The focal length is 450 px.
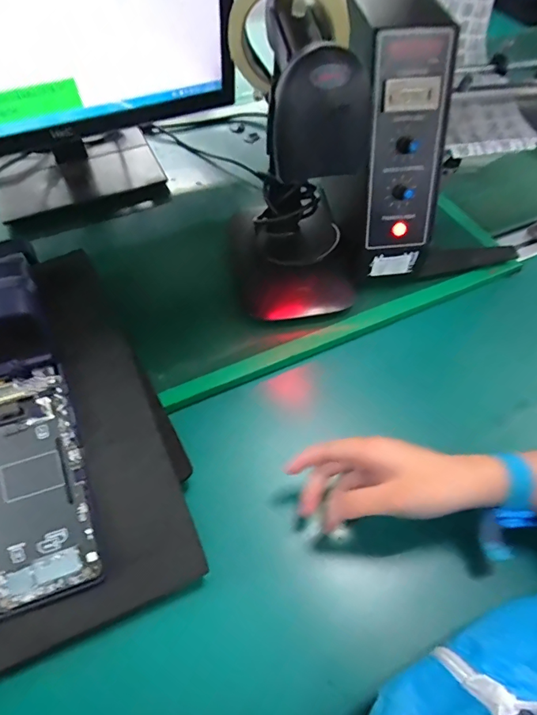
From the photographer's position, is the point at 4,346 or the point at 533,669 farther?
the point at 4,346

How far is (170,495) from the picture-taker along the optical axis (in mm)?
336

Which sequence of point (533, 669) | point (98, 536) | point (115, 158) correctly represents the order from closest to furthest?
point (533, 669) < point (98, 536) < point (115, 158)

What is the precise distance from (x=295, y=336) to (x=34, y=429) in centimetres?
25.2

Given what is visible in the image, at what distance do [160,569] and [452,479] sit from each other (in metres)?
0.21

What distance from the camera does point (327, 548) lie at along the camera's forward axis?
1.228 ft

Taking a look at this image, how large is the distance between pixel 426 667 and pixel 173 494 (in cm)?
19.4

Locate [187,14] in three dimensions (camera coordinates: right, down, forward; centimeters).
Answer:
(-8.7, -36.8, 48.1)

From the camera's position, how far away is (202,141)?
72.9cm

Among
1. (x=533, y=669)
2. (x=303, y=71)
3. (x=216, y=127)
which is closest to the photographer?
(x=533, y=669)

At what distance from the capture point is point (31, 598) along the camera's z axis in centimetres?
29.9

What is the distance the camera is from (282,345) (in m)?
0.45

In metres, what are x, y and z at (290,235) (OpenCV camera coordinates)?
(0.025, -0.139, 0.514)

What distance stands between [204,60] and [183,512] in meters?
0.50

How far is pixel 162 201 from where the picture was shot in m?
0.60

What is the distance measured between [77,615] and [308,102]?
378 mm

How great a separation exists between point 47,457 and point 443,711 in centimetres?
28.3

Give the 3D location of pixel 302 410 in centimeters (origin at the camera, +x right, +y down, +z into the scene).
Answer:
(5.3, 8.1, 69.1)

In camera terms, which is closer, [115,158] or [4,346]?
[4,346]

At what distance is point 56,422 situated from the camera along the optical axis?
0.33 metres

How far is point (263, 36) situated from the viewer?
387 mm

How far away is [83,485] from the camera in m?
0.32
